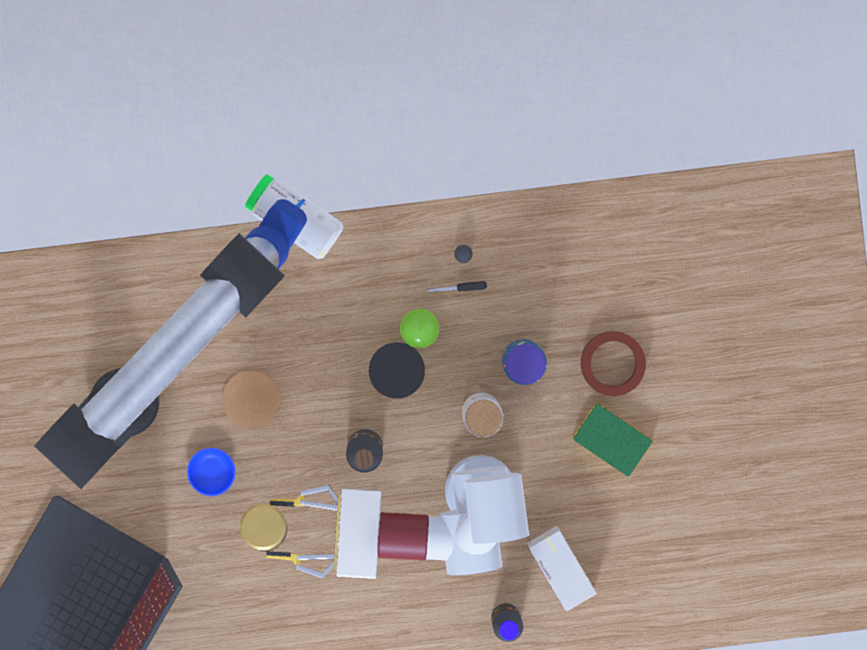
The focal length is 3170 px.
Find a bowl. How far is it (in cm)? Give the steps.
Pixel: (210, 471)
Endpoints: (194, 455), (228, 488)
Apparent size = √((228 − 194)² + (488 − 455)²) = 47 px
Real size ≈ 8.0 cm
Distance from the camera = focal length × real size ÷ apparent size = 3170 × 8.0 ÷ 47 = 539.6 cm
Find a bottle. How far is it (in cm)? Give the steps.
Pixel: (364, 450)
Endpoints: (346, 450), (382, 450)
Apparent size = 382 − 346 = 36 px
Real size ≈ 5.8 cm
Distance from the camera = focal length × real size ÷ apparent size = 3170 × 5.8 ÷ 36 = 510.7 cm
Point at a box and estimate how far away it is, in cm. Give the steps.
Pixel: (561, 568)
Endpoints: (541, 534), (581, 602)
Apparent size = √((581 − 541)² + (602 − 534)²) = 79 px
Real size ≈ 13.0 cm
Distance from the camera = focal length × real size ÷ apparent size = 3170 × 13.0 ÷ 79 = 521.6 cm
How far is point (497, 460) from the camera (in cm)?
525.7
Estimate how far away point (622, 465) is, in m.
5.27
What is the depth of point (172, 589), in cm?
510.8
